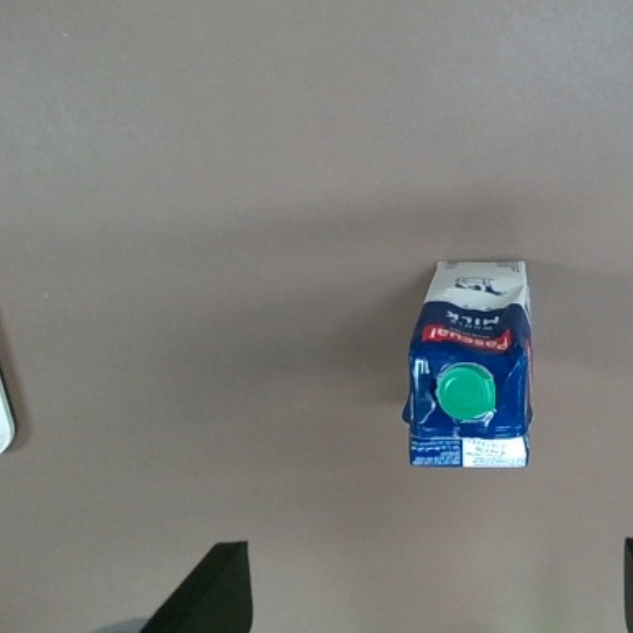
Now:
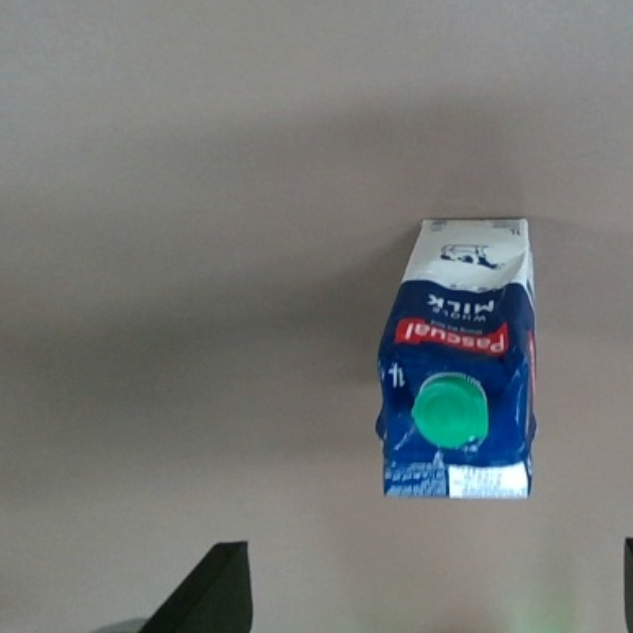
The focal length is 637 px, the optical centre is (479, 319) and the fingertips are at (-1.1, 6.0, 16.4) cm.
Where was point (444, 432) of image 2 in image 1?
[461, 407]
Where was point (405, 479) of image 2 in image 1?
[428, 450]
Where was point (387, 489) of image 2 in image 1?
[413, 459]
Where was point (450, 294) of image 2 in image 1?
[463, 311]
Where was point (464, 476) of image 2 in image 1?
[475, 448]
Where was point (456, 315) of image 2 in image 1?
[469, 326]
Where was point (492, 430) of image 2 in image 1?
[499, 407]
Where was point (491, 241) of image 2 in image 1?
[495, 276]
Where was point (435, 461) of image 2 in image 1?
[452, 435]
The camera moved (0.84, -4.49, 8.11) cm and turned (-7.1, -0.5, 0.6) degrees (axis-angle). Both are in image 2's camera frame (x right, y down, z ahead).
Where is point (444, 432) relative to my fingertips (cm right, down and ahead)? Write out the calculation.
Same point in image 1: (461, 407)
Lens distortion: small
Without the rotation = (461, 407) rotated by (7.1, 0.5, -0.6) degrees = (467, 328)
Disparity in y = 328 - 432 = -104 px
Pixels from centre = 328 - 319 = 9 px
Depth = (focal length × move down - pixels from centre × move ahead) / disparity = (637 × (-4.49) - 9 × 8.11) / (-104) = (-2860.13 - 72.99) / (-104) = -2933.12 / (-104) = 28.2 cm
Right of the camera = (x - centre x) × depth / focal length = (444 - 479) × 28.2 / 637 = -1.5 cm
Down from the camera = (y - centre y) × depth / focal length = (432 - 319) × 28.2 / 637 = 5.0 cm
From the fingertips = (right, down, depth) - fingertips = (-1.5, 5.0, 28.2) - (-1.1, 6.0, 16.4) = (-0.4, -1.0, 11.8) cm
Would closing now pinch that exact spot? no
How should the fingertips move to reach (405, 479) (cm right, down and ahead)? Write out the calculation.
Same point in image 1: (428, 450)
Lens distortion: small
Without the rotation = (428, 450) rotated by (7.1, 0.5, -0.6) degrees = (435, 370)
Disparity in y = 370 - 479 = -109 px
Pixels from centre = 370 - 319 = 51 px
Depth = (focal length × move down - pixels from centre × move ahead) / disparity = (637 × (-4.49) - 51 × 8.11) / (-109) = (-2860.13 - 413.61) / (-109) = -3273.74 / (-109) = 30.0 cm
Right of the camera = (x - centre x) × depth / focal length = (405 - 479) × 30.0 / 637 = -3.5 cm
Down from the camera = (y - centre y) × depth / focal length = (479 - 319) × 30.0 / 637 = 7.5 cm
From the fingertips = (right, down, depth) - fingertips = (-3.5, 7.5, 30.0) - (-1.1, 6.0, 16.4) = (-2.4, 1.5, 13.6) cm
Would closing now pinch that exact spot? no
